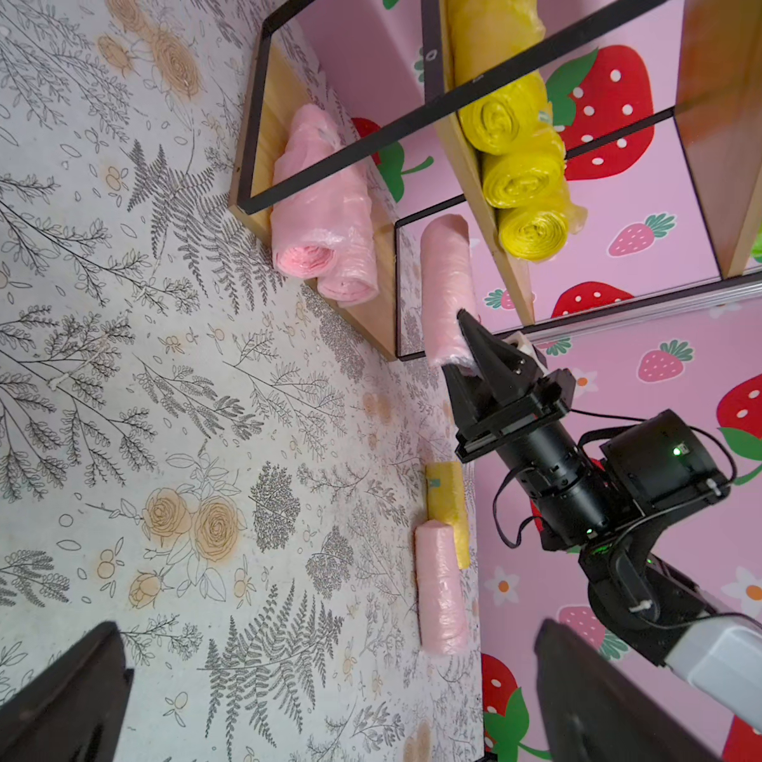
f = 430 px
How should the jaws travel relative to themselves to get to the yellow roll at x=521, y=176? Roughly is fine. 13 centimeters right, 8 centimeters up and 27 centimeters forward
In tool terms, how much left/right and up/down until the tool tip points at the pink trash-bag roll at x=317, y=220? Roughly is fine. 2 centimeters left and 5 centimeters up
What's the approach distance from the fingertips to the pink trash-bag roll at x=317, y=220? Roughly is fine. 30 centimeters
